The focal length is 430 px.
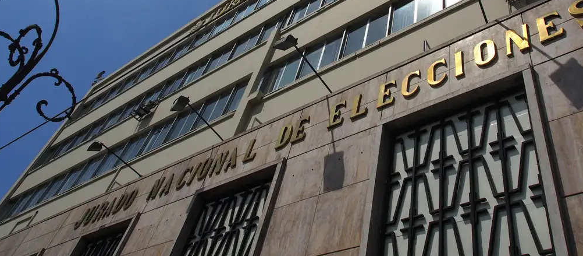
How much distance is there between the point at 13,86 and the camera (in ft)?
23.5

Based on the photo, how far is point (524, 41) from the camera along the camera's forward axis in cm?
735

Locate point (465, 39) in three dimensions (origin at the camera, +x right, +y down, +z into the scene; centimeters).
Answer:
(346, -175, 845)

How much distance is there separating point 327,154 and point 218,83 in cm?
1062

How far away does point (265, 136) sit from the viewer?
437 inches

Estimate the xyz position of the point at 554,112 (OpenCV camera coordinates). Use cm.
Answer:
(381, -23, 608)

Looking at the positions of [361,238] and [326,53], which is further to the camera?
[326,53]

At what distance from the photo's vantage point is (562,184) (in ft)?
17.4

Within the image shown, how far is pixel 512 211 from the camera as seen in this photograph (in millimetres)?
5830

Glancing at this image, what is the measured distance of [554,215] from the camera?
5.08 m

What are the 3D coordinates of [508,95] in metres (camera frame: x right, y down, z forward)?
(3.69, -0.54, 7.16)

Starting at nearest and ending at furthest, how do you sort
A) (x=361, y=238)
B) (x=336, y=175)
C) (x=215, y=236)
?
(x=361, y=238)
(x=336, y=175)
(x=215, y=236)

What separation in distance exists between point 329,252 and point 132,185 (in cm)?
935

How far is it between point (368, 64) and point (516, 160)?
6.29 m

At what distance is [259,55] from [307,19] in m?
2.37

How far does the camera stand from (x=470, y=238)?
19.5ft

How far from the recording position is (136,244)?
38.2ft

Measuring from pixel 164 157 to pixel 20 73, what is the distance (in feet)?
33.3

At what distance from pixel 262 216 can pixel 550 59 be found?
5.96 metres

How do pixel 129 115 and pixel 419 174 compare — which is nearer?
pixel 419 174

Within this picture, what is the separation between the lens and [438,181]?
6.97 meters

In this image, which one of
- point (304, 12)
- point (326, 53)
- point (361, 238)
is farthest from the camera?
point (304, 12)
